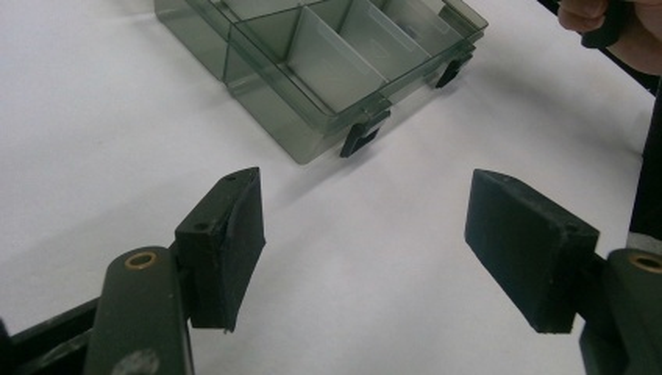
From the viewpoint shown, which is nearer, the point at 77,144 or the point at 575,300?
the point at 575,300

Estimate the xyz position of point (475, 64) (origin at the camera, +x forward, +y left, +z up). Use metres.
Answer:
(0.307, -0.131, 0.112)

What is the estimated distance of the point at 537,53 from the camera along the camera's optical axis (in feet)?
1.217

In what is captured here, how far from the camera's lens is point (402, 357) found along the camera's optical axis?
0.487ft

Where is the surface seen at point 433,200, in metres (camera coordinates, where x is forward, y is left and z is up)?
(0.203, -0.061, -0.008)

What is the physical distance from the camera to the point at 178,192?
148 millimetres

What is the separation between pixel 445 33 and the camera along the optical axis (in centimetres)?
23.4

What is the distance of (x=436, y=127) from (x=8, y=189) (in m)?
0.229

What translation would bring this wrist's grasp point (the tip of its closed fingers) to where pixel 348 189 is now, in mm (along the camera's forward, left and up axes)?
(72, 0, 1)

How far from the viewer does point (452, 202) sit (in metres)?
0.208

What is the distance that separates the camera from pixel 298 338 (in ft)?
0.448

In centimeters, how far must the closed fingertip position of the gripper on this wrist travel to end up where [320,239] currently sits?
5.8

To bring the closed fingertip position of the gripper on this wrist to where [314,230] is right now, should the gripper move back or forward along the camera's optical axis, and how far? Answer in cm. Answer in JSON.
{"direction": "forward", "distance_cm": 5.2}

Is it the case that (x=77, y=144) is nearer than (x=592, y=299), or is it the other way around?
(x=592, y=299)

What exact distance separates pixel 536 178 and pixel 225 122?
8.86 inches

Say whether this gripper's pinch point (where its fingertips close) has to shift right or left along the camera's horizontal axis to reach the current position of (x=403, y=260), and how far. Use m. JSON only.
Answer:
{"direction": "right", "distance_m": 0.027}

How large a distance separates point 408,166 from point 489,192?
0.131 metres

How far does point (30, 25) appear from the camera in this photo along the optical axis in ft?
0.533

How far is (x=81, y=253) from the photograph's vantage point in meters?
0.124

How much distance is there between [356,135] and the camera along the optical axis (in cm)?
17.2

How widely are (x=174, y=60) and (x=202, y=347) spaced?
0.481 feet

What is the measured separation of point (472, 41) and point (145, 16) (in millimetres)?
216

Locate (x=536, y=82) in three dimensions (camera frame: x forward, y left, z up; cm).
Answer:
(33.6, -20.5, 10.5)

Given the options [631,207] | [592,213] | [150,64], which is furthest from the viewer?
[631,207]

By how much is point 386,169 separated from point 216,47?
113 millimetres

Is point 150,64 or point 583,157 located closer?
point 150,64

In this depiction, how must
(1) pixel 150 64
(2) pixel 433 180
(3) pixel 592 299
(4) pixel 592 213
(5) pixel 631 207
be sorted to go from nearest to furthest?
(3) pixel 592 299 → (1) pixel 150 64 → (2) pixel 433 180 → (4) pixel 592 213 → (5) pixel 631 207
